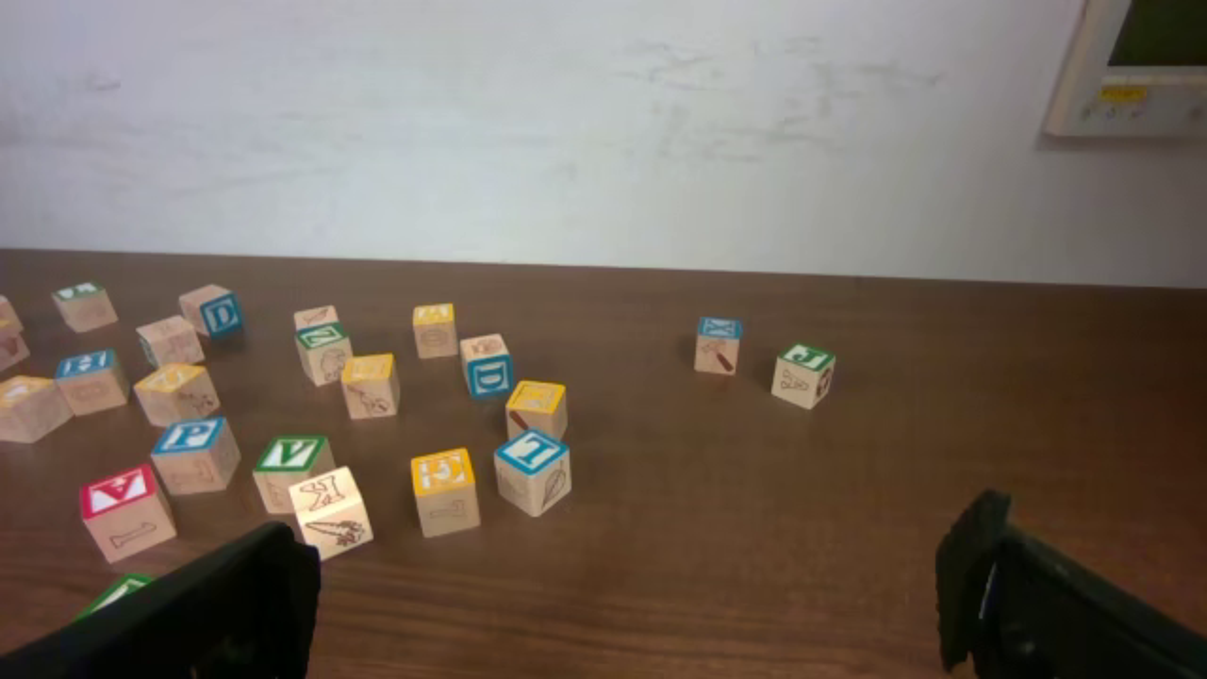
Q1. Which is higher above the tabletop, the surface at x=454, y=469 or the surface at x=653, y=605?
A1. surface at x=454, y=469

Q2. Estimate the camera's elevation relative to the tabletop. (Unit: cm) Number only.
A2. 24.7

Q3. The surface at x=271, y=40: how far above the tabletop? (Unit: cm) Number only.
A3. 21.5

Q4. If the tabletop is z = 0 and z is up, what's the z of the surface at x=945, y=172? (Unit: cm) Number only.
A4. 10.4

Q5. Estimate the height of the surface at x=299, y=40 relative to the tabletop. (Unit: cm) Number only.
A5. 21.4

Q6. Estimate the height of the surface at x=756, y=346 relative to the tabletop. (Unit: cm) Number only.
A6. 0.0

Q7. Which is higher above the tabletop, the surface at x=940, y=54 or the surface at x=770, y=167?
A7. surface at x=940, y=54

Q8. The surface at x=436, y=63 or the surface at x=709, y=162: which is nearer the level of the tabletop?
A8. surface at x=709, y=162

